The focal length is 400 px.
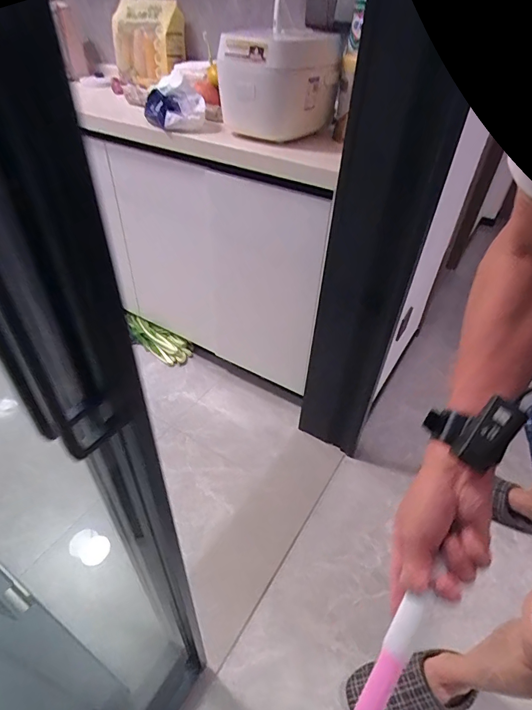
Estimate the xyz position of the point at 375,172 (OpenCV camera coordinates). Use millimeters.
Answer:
(213, -355, 784)

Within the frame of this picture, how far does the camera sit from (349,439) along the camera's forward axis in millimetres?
1232

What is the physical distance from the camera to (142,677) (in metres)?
0.84

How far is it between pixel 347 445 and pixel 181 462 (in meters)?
0.53

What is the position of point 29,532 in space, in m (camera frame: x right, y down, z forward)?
(-0.651, 0.488, 1.088)

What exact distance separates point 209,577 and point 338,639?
334 millimetres

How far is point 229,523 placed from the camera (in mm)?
1148

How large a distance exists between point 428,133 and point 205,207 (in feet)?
2.20

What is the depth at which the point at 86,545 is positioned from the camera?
1.08 meters

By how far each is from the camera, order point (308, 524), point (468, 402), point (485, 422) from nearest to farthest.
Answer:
point (485, 422) < point (468, 402) < point (308, 524)

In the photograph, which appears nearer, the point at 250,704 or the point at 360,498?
the point at 250,704

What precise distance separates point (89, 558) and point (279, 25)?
1.48 meters

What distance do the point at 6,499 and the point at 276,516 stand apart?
0.76 m

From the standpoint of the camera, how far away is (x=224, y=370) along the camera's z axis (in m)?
1.65

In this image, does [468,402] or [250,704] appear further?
[250,704]

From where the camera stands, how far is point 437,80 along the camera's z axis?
27.07 inches

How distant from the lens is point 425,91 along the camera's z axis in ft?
2.30

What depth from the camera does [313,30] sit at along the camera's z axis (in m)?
1.11

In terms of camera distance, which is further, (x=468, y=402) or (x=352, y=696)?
(x=352, y=696)

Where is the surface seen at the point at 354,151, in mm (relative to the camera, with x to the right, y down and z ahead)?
(168, -388, 769)

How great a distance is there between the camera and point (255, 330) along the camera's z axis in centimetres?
160.2

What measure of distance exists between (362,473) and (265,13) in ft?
4.50

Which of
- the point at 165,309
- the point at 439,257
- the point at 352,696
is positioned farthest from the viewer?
the point at 439,257
